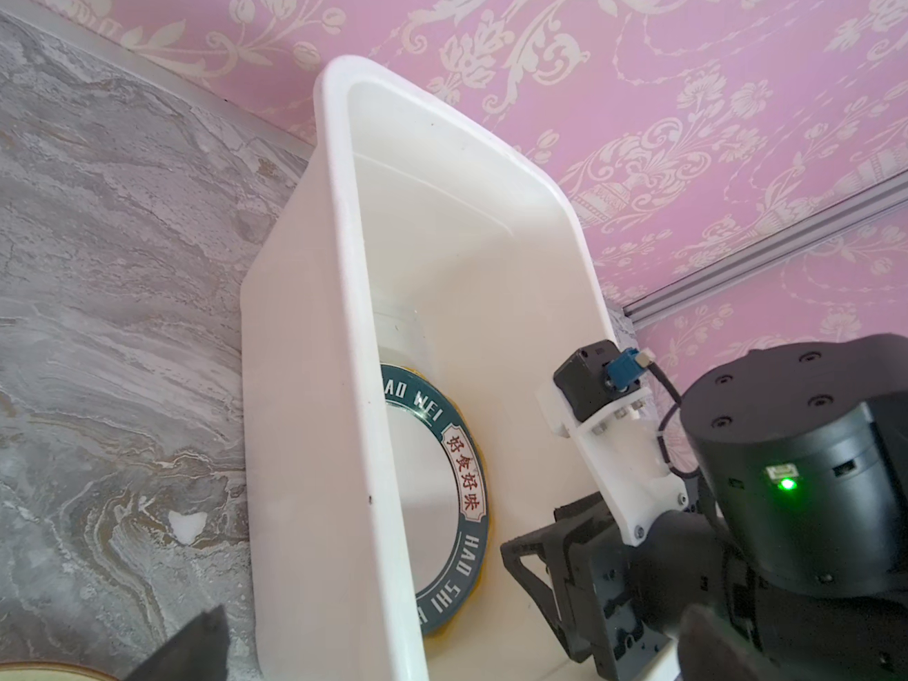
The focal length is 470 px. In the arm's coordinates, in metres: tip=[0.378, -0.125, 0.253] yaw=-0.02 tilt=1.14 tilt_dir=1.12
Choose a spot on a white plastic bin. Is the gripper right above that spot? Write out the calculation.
White plastic bin: at (424, 228)
Going straight down, the gripper lands at: (147, 646)
Error right in the image ≈ 0.100 m
Error up in the image ≈ 0.271 m
Image right, in the arm's axes = (cos(yaw), sin(yaw)) = (cos(-0.02), sin(-0.02)) = (1.000, -0.020)
Image up, in the arm's axes = (-sin(yaw), cos(yaw)) = (0.020, 1.000)
Move = error right × image right + error up × image up = 0.100 × (1.000, -0.020) + 0.271 × (0.020, 1.000) = (0.105, 0.269) m
Goal = tip + move = (0.378, -0.125) + (0.105, 0.269) = (0.483, 0.144) m
Length of the move = √(0.105² + 0.269²) = 0.289 m
Lined up (within 0.02 m)? 0.289 ≥ 0.02, so no
